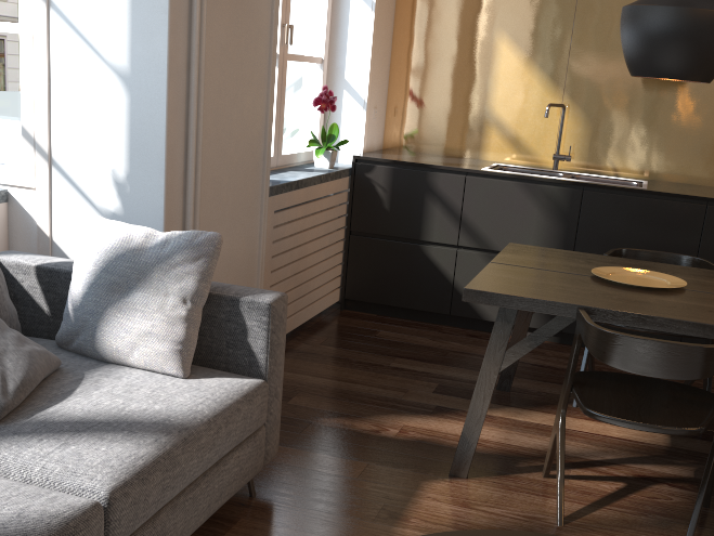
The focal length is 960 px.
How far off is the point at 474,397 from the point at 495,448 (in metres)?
0.42

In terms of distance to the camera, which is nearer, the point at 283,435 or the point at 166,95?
the point at 166,95

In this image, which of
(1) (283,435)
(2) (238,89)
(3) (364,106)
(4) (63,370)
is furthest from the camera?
(3) (364,106)

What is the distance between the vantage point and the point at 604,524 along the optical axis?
3.05 m

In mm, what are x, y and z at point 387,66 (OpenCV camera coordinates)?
(185, -1201, 5928)

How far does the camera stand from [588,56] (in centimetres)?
564

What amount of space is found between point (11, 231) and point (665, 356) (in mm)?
2367

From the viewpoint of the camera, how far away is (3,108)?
21609 mm

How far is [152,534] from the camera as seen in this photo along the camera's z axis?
7.53 ft

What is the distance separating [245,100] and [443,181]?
1.62m

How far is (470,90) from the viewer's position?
5.86 m

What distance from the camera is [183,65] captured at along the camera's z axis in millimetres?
3423

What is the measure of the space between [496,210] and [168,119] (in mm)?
2336

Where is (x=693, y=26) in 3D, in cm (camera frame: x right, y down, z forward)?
(111, -79, 324)

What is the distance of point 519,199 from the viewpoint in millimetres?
5181

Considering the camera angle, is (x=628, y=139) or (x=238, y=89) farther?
(x=628, y=139)

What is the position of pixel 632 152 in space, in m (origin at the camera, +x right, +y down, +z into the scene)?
(1.60, -0.67, 5.65)

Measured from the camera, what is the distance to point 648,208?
16.4 feet

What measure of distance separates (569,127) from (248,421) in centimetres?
355

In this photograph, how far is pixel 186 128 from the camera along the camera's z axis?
11.5 ft

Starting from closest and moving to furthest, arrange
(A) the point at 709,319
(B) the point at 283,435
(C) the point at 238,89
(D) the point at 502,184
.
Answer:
(A) the point at 709,319 < (B) the point at 283,435 < (C) the point at 238,89 < (D) the point at 502,184

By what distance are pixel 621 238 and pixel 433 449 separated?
6.67 feet

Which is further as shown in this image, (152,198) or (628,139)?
(628,139)
